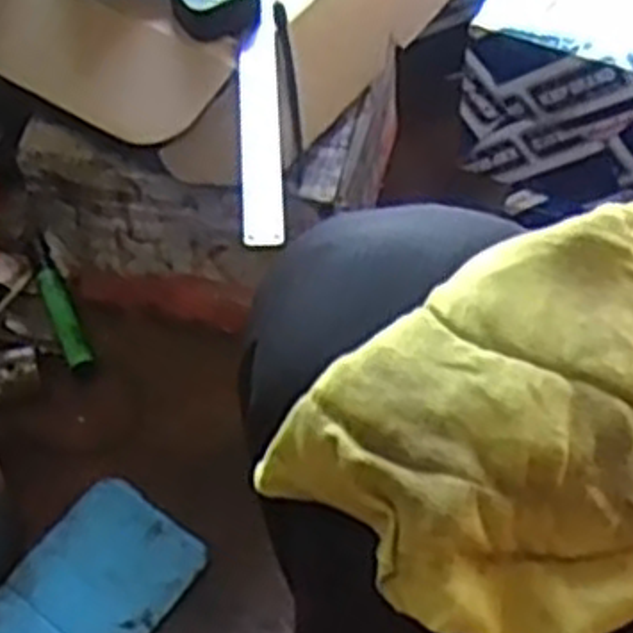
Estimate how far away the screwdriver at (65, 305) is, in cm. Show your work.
Opposite edges: (37, 241), (88, 369)
Physical size parallel to the image plane ≈ 10.5 cm
Size in pixels = √((88 − 37)² + (369 − 241)²) = 138 px
Focal length ≈ 1120 px
Distance from the camera = focal length × physical size ÷ size in pixels = 1120 × 10.5 ÷ 138 = 85.2 cm
